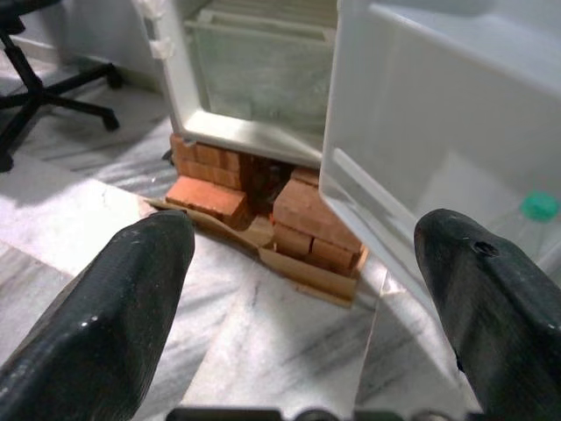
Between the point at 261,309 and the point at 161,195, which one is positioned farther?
the point at 161,195

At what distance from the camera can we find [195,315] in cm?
85.2

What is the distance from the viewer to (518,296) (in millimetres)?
61

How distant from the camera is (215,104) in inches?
36.58

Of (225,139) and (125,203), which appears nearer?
(225,139)

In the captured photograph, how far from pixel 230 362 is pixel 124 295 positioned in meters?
0.793

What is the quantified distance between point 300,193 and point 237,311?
0.320 metres

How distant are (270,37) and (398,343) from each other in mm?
722

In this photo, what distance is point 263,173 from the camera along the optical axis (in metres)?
1.060

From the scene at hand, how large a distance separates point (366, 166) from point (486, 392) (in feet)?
1.730

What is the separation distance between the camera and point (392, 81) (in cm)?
46.7

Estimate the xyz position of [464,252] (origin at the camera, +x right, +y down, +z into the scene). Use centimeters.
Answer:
(3.8, 0.9, 7.5)

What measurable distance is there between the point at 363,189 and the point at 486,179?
187 millimetres

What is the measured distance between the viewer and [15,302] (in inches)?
34.44

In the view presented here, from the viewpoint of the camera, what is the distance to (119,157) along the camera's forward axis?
121.5cm

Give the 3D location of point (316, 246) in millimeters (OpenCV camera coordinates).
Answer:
(76, 86, 840)

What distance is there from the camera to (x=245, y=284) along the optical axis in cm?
90.0

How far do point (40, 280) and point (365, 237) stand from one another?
83.5 cm

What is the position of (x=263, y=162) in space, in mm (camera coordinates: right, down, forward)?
(-58, -138, 1036)

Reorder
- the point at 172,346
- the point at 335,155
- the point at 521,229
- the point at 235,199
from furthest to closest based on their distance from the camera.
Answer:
1. the point at 235,199
2. the point at 172,346
3. the point at 335,155
4. the point at 521,229

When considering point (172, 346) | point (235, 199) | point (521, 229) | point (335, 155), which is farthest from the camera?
point (235, 199)

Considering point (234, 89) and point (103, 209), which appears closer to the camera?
point (234, 89)

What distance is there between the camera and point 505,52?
314mm
